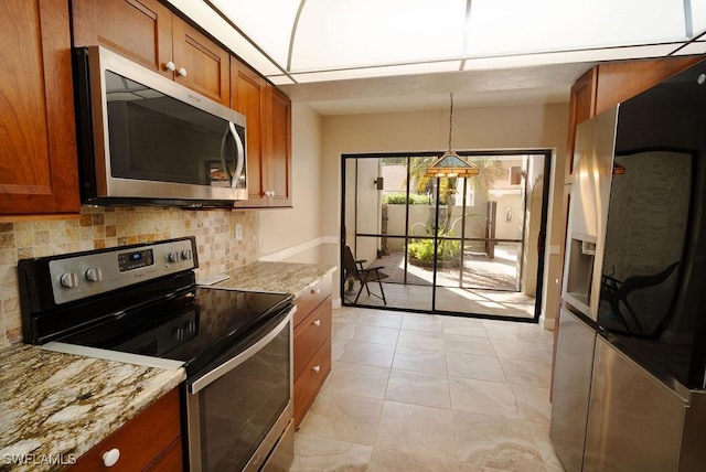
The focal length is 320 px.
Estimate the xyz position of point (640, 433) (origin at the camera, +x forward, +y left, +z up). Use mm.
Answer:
(1105, -1006, -693)

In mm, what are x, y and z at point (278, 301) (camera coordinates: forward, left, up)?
(1494, 352, -311)

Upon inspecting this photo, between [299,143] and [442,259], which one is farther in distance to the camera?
[442,259]

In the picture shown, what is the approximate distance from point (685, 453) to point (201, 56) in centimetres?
228

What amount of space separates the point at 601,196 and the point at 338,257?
306cm

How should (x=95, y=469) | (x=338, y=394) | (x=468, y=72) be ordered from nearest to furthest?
(x=95, y=469) < (x=468, y=72) < (x=338, y=394)

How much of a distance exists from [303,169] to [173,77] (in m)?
2.18

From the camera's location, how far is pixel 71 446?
0.60m

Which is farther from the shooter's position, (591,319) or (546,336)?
(546,336)

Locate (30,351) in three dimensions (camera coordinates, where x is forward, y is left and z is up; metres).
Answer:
(0.99, 1.01, -0.36)

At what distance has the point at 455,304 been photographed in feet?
13.7

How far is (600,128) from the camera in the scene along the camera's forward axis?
4.62ft

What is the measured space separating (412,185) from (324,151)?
1.21 meters

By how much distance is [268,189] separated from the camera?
2047mm

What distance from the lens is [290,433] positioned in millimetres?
1639

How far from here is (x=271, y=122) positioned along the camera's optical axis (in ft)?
6.84

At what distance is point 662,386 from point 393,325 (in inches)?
105

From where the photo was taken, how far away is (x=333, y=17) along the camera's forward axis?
155 cm

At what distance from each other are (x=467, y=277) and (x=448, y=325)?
113 centimetres

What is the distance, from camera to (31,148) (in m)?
0.83

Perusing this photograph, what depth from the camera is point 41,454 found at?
1.90ft

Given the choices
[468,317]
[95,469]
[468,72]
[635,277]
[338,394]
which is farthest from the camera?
[468,317]
